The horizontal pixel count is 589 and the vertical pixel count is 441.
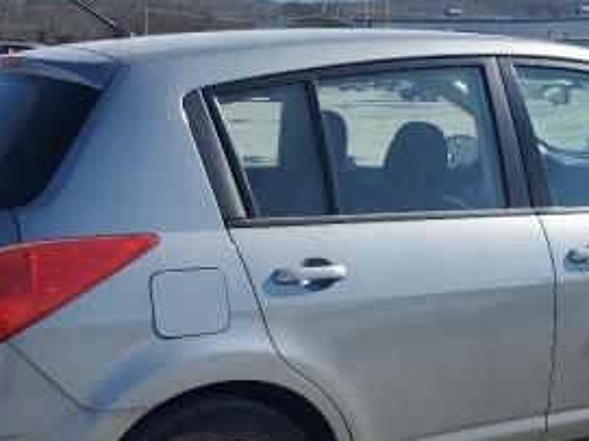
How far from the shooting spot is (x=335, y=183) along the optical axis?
3.42 meters

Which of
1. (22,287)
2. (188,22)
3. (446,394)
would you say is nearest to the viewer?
(22,287)

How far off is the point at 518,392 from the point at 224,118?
1308 mm

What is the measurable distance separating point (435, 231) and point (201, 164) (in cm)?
78

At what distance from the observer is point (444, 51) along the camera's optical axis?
373 centimetres

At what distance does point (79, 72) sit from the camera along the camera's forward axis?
135 inches

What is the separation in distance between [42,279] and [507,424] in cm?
160

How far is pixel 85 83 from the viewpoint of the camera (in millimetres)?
3337

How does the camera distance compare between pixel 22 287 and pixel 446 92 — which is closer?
pixel 22 287

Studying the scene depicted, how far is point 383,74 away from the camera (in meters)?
3.60

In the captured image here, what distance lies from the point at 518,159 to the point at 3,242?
5.49 ft

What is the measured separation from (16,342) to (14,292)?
130 mm

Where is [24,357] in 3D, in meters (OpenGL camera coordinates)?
(-0.70, -0.36, -2.93)

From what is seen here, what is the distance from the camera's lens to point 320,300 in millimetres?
3225

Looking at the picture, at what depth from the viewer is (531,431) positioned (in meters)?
3.66

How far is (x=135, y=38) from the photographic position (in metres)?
3.99

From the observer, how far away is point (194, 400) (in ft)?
10.2

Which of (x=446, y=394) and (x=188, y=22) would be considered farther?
(x=188, y=22)

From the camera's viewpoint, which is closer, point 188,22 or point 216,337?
point 216,337

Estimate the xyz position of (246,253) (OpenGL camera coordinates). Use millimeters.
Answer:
(-133, -94, -3162)

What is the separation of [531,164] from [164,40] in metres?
1.27

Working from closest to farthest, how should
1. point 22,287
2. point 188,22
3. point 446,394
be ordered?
point 22,287
point 446,394
point 188,22

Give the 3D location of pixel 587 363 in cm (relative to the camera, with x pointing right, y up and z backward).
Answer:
(101, -49, -371)
